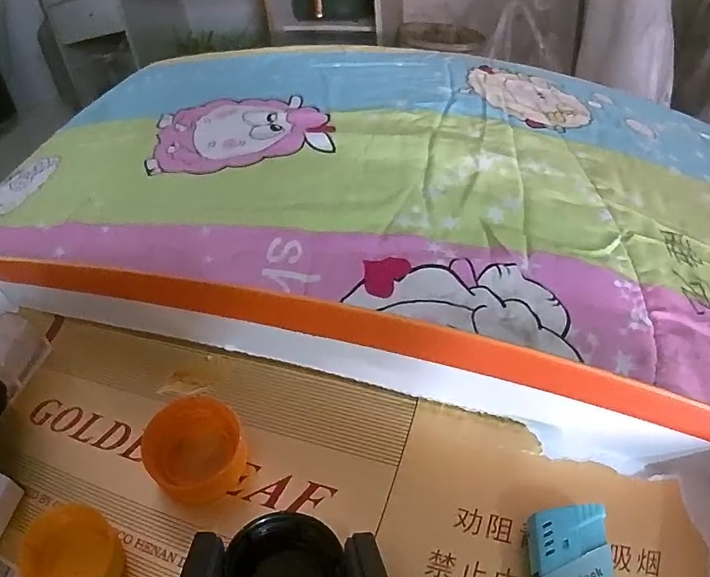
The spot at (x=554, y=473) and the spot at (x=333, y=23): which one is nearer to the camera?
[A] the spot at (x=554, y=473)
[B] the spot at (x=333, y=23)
A
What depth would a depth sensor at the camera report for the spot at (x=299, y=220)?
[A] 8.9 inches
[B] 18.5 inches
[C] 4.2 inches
A
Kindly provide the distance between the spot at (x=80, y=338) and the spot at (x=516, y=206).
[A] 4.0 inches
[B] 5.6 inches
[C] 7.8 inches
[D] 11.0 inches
C
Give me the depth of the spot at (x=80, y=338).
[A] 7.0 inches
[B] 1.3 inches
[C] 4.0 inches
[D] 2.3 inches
A
